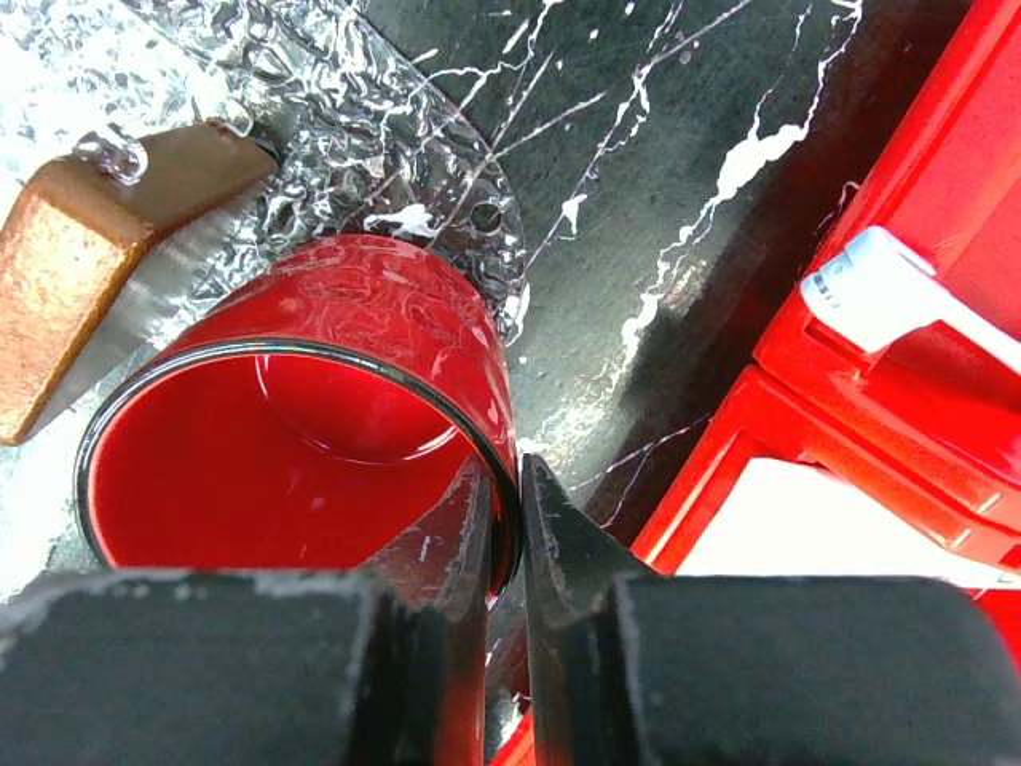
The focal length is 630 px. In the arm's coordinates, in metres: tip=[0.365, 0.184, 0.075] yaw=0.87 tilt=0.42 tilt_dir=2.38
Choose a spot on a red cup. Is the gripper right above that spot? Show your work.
Red cup: pixel (316, 414)
Spot straight below the gripper: (509, 471)
Gap right in the image ≈ -0.058 m
Gap up in the image ≈ -0.007 m (measured parallel to the ground, though from here the point appears above the landing spot)
Image right, in the arm's axes = (cos(yaw), sin(yaw)) = (cos(0.87), sin(0.87)) = (0.645, 0.764)
Image up, in the arm's axes = (-sin(yaw), cos(yaw)) = (-0.764, 0.645)
Move = gap right * image right + gap up * image up = -0.058 * (0.645, 0.764) + (-0.007) * (-0.764, 0.645) = (-0.032, -0.049) m
Goal = tip + move = (0.365, 0.184) + (-0.032, -0.049) = (0.333, 0.135) m
Length of the move = sqrt((-0.032)^2 + (-0.049)^2) = 0.059 m
Lined up (within 0.02 m)? 0.059 >= 0.02, so no
